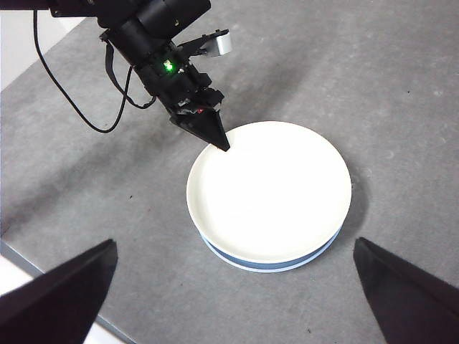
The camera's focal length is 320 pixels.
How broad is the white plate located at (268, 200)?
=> 20.3 centimetres.
